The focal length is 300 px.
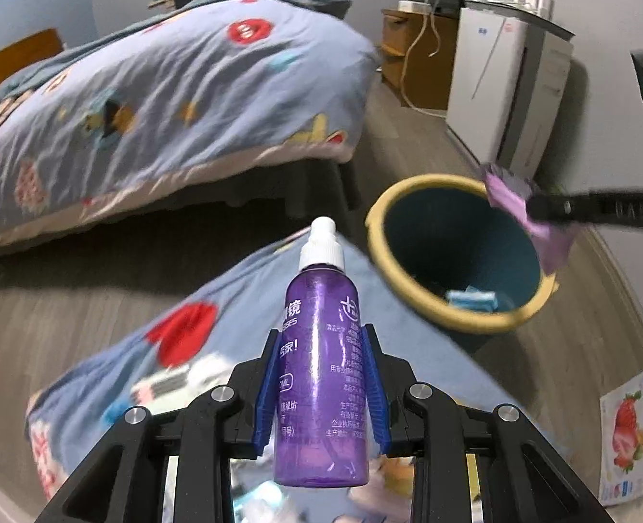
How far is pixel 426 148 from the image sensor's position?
99.4cm

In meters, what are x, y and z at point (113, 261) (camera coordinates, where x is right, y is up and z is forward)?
(-0.579, 0.000, 0.679)

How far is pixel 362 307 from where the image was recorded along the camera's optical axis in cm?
31.2

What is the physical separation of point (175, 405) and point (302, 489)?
0.14 meters

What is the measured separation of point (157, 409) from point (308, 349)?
225 millimetres

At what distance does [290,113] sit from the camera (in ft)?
1.15

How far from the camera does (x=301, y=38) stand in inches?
13.54

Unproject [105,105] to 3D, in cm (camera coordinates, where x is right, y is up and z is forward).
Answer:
(-41.5, 29.9, 39.7)

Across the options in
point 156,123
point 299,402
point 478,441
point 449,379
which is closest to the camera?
point 478,441

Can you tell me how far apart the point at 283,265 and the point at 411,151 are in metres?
0.83

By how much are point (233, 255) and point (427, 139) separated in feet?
2.81

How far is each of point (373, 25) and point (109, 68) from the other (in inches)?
105.90

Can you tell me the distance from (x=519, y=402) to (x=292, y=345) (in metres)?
0.56

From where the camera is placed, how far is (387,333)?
0.958 ft

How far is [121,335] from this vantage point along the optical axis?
545 mm

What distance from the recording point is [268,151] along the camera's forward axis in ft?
1.24

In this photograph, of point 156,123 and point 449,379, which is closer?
point 449,379

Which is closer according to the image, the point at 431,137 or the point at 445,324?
the point at 445,324

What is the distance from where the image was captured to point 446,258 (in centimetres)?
50.7

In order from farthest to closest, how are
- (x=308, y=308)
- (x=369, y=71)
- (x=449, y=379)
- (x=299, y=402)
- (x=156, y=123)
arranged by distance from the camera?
(x=156, y=123) → (x=369, y=71) → (x=449, y=379) → (x=308, y=308) → (x=299, y=402)

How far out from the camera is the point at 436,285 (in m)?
0.52

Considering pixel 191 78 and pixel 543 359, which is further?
pixel 543 359

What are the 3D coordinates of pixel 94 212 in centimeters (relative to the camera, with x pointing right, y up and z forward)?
(-48.9, 10.6, 49.6)
